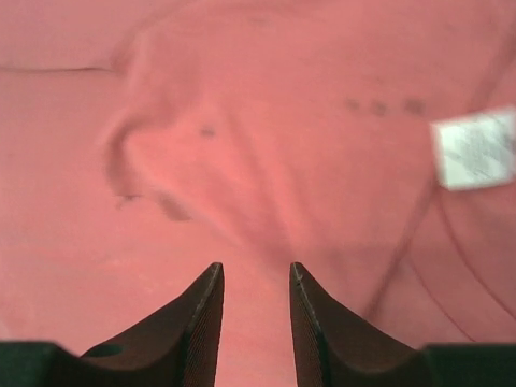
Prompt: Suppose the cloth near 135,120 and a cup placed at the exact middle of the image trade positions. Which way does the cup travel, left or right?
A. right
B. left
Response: B.

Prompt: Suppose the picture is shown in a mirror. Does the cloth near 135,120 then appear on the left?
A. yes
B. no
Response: B.

